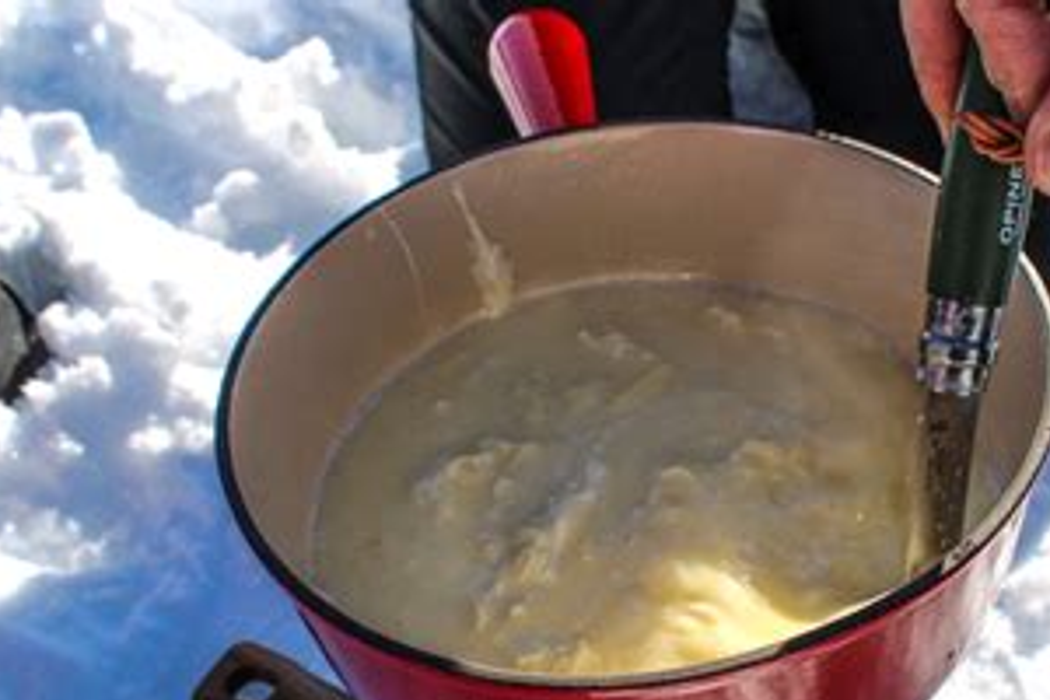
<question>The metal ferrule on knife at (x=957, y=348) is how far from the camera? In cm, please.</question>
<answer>55.3cm</answer>
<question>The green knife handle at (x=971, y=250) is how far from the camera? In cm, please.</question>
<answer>54.0cm</answer>
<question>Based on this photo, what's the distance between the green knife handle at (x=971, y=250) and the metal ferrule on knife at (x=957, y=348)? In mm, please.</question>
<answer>26mm</answer>
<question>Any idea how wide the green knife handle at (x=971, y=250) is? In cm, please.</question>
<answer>2.0cm</answer>
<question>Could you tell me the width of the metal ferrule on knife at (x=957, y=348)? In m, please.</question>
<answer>0.022m</answer>
